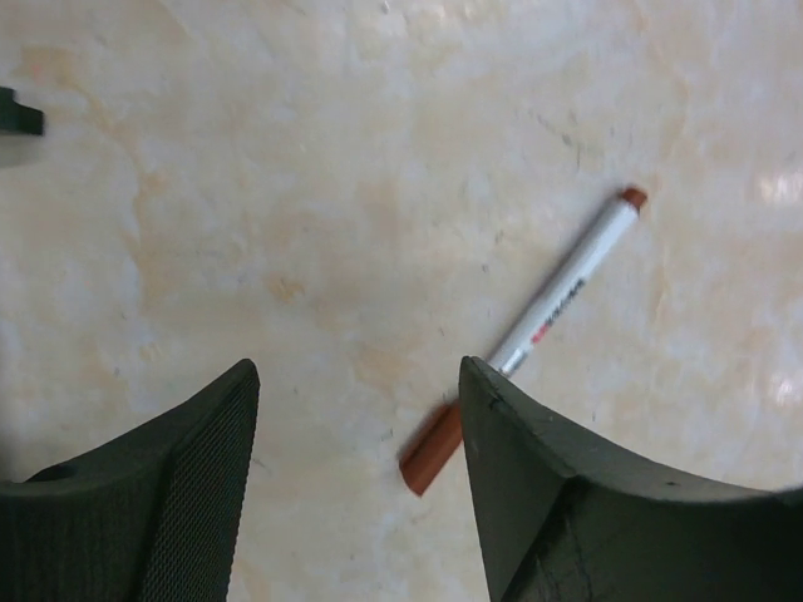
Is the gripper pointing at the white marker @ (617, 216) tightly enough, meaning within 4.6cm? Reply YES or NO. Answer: NO
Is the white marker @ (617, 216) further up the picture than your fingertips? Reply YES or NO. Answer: YES
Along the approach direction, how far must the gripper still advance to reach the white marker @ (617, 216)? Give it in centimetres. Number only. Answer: 7.3
